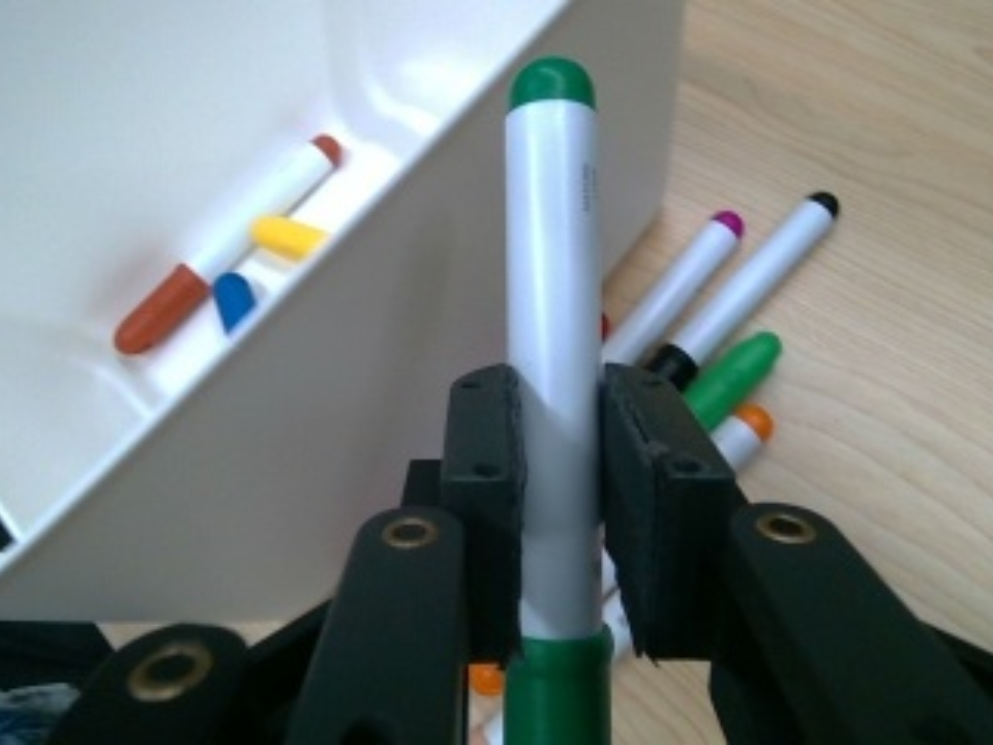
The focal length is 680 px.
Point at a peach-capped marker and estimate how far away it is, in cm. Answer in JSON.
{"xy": [293, 169], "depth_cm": 30.5}
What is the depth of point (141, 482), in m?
0.125
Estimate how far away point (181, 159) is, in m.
0.283
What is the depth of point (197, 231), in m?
0.303
